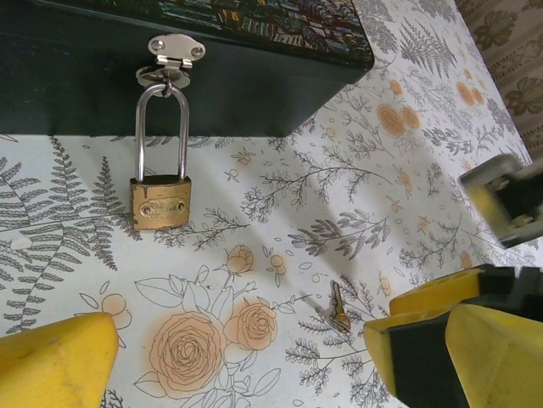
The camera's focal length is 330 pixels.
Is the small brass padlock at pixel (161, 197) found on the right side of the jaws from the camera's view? No.
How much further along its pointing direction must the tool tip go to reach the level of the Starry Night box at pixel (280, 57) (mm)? 101 mm.
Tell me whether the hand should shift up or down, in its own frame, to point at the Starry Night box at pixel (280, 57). Up.
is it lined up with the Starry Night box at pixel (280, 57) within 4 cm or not No.
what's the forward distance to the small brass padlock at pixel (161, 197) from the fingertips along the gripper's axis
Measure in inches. 3.1 in.
